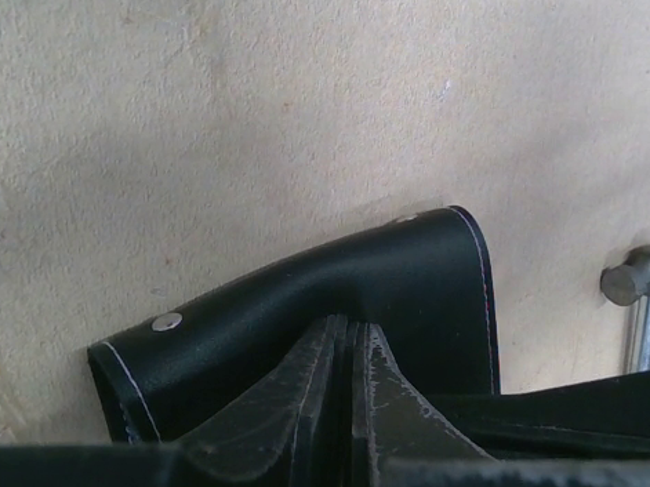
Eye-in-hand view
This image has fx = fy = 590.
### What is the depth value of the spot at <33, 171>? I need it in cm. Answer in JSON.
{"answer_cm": 11.9}

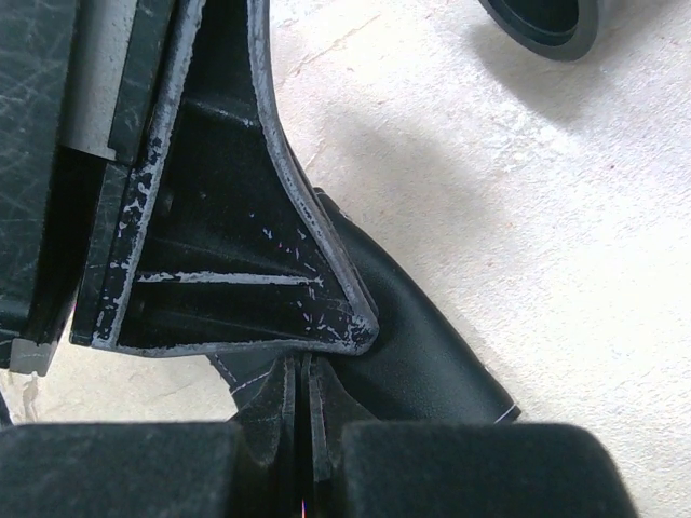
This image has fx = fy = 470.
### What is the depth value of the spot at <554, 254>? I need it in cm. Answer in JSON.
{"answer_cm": 16.0}

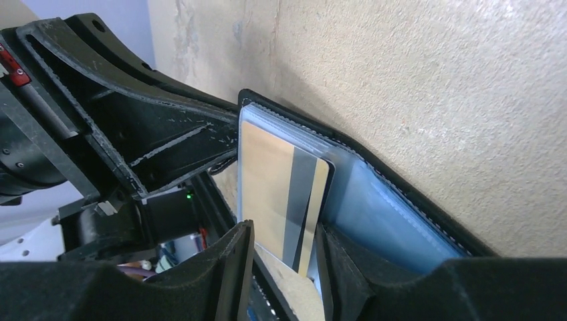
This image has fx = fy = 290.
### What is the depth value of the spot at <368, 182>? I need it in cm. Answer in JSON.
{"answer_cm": 11.4}

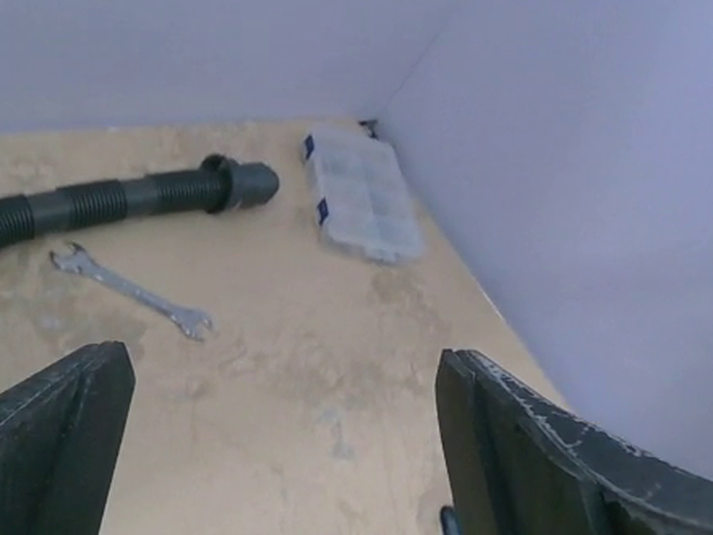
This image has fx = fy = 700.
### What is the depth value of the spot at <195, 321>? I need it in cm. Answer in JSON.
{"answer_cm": 69.5}

